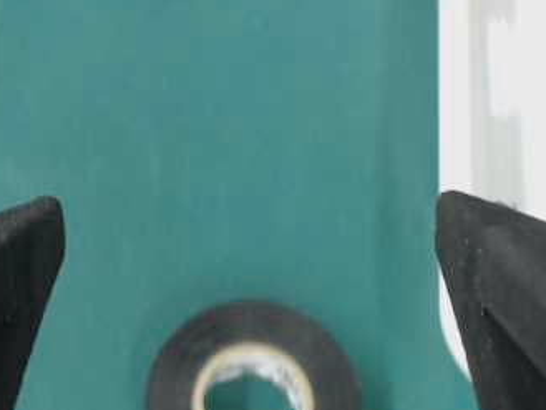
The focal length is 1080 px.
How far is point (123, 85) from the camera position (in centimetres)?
38.1

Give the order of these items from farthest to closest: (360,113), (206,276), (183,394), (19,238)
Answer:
(360,113) → (206,276) → (183,394) → (19,238)

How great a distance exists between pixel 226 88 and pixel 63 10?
67 millimetres

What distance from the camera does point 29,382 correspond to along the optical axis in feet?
1.09

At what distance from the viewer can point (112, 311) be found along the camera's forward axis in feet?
1.14

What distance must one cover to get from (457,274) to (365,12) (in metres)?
0.28

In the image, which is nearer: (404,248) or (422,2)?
(404,248)

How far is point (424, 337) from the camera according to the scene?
13.96 inches

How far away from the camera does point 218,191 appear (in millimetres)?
368

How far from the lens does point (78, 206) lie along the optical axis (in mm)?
360

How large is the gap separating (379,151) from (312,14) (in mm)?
61

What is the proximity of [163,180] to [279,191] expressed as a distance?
40 mm

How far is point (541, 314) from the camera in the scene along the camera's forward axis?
108mm

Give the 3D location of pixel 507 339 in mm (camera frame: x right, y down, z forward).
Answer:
(28, 16, 129)

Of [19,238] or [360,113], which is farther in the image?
[360,113]

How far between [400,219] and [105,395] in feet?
0.38

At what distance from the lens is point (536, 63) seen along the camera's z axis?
0.41 m

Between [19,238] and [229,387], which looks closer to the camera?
[19,238]

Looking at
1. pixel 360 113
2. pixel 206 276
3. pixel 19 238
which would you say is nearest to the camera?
pixel 19 238

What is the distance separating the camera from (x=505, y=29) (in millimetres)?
410

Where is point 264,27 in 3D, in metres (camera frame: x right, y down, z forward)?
(-0.003, -0.066, 0.398)

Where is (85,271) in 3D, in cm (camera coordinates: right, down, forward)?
(-6.1, 2.2, 35.1)

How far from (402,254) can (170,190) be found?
8.2 cm
